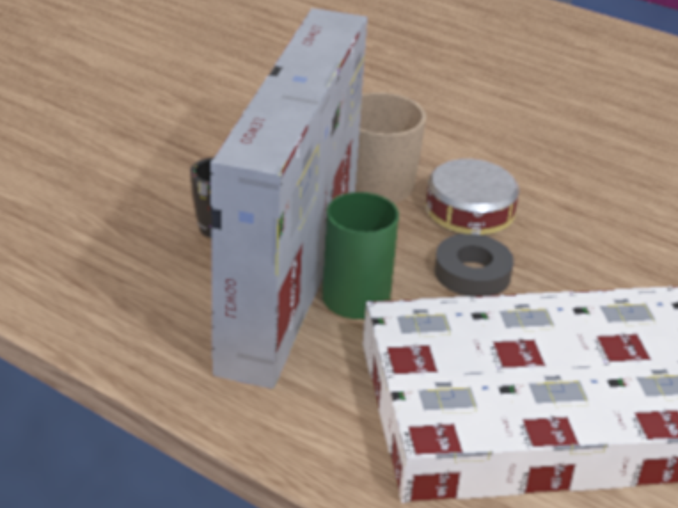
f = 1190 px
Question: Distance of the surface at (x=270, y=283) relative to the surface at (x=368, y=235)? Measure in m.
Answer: approximately 0.11 metres

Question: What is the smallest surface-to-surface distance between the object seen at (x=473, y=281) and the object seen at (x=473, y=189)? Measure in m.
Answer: approximately 0.02 metres

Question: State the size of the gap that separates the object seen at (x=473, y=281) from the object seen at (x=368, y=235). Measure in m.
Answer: approximately 0.05 metres

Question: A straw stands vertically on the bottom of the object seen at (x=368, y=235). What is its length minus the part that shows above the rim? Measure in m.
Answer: approximately 0.08 metres

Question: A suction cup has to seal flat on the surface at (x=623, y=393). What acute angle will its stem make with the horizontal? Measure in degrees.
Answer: approximately 90 deg

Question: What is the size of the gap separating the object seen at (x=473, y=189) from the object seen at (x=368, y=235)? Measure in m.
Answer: approximately 0.10 metres

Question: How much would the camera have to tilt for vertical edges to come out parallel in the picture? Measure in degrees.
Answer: approximately 37 deg

